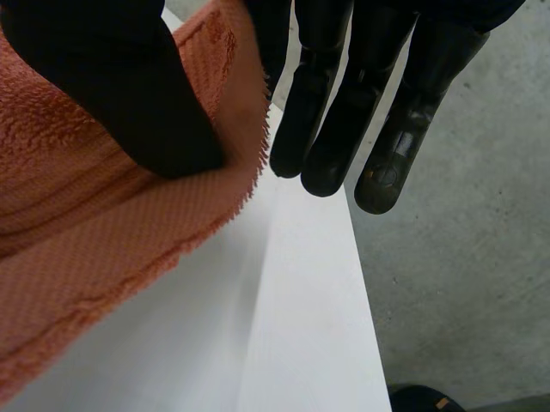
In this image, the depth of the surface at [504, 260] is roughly 0.74 meters.
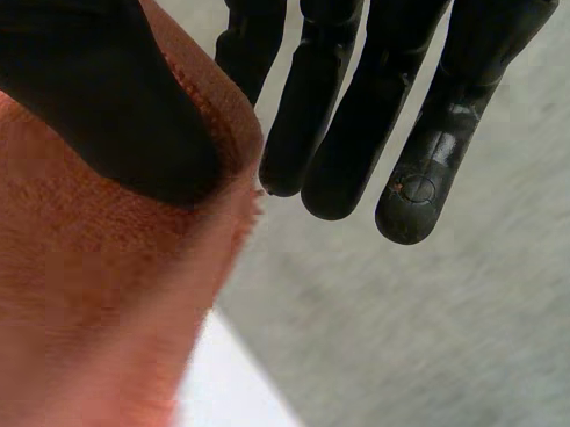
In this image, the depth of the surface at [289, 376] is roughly 0.79 meters.
